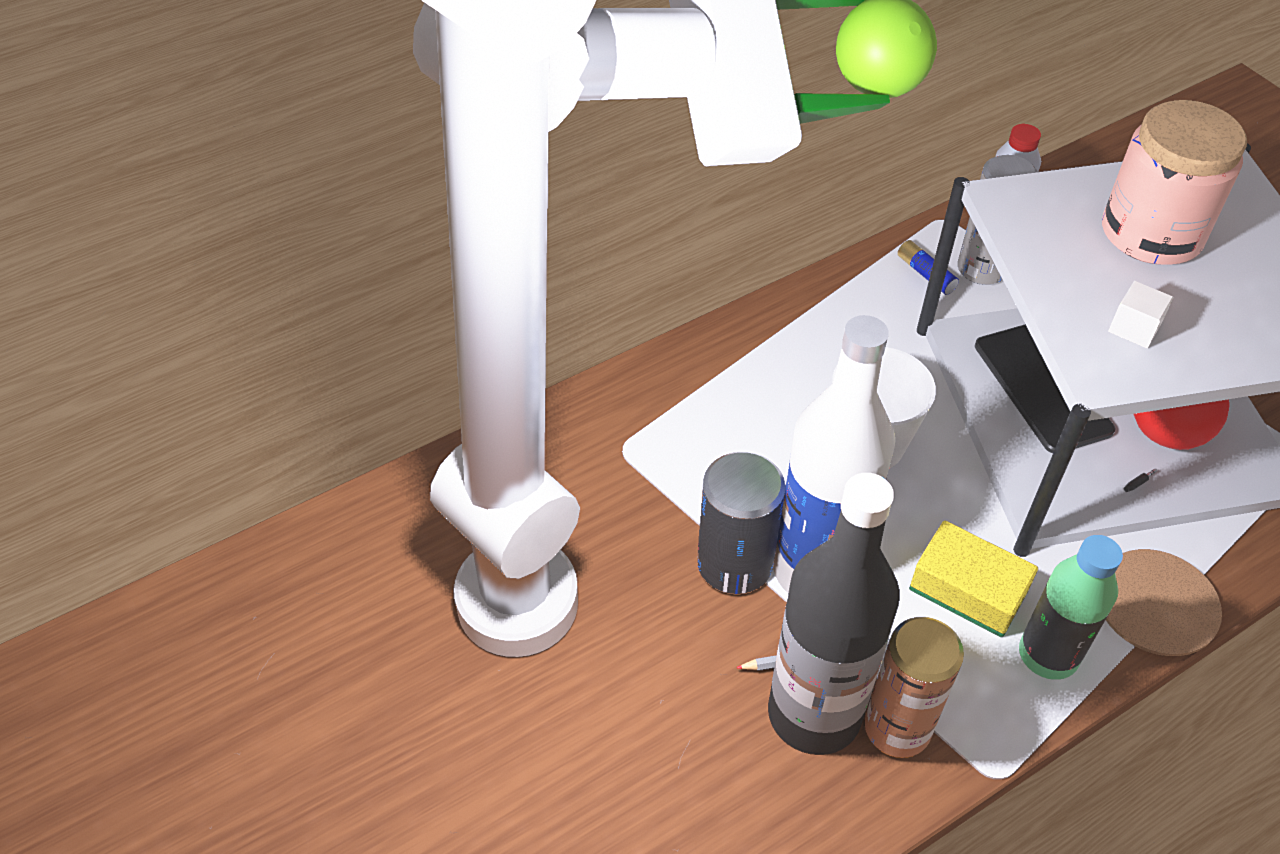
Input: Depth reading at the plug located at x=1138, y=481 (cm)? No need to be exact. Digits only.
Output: 116
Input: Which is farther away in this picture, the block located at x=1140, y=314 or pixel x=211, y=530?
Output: pixel x=211, y=530
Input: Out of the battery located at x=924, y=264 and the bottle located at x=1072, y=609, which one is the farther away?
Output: battery
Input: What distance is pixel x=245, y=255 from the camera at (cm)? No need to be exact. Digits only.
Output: 244
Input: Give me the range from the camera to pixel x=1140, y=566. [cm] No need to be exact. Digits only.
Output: 112
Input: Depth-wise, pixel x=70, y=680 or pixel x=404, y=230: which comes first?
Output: pixel x=70, y=680
